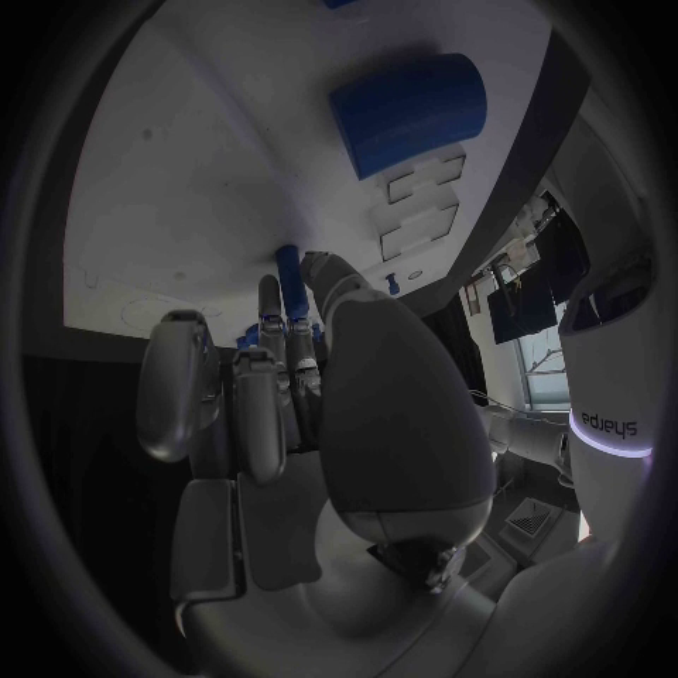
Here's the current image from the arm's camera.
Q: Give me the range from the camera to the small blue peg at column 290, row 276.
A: around 11.7 cm
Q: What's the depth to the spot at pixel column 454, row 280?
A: around 37.7 cm
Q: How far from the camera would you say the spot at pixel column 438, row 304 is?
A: around 57.9 cm
